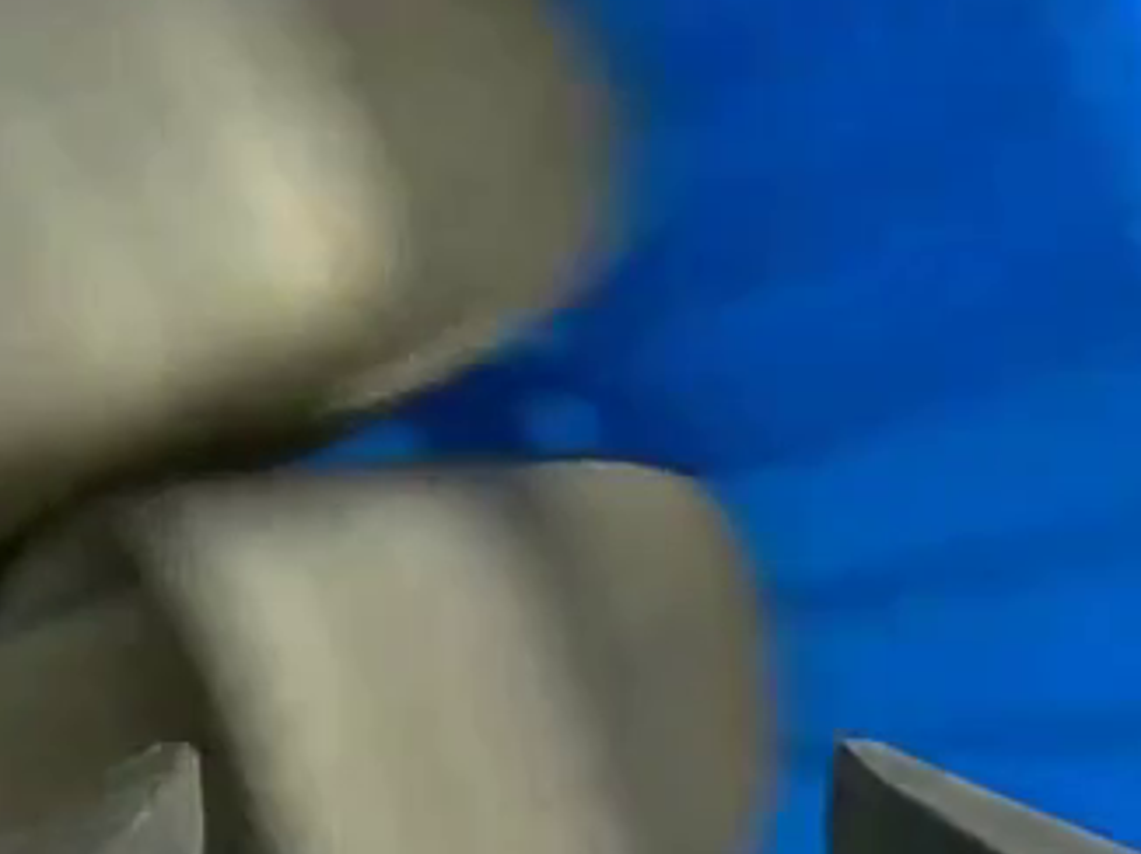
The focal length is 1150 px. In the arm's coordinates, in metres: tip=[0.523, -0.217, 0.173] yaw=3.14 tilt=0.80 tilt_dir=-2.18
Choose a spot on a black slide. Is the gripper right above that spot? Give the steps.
Black slide: pixel (442, 743)
Spot straight below the gripper: (380, 815)
Offset right in the image ~ 0.012 m
Offset up in the image ~ 0.010 m
Image right, in the arm's axes = (cos(yaw), sin(yaw)) = (cos(3.14), sin(3.14)) = (-1.000, 0.002)
Image up, in the arm's axes = (-sin(yaw), cos(yaw)) = (-0.002, -1.000)
Move = offset right * image right + offset up * image up = 0.012 * (-1.000, 0.002) + 0.010 * (-0.002, -1.000) = (-0.012, -0.010) m
New position = tip + move = (0.523, -0.217) + (-0.012, -0.010) = (0.511, -0.227) m
Distance to move = sqrt((-0.012)**2 + (-0.010)**2) = 0.016 m
Lined up (within 0.02 m)? 0.016 < 0.02, so yes
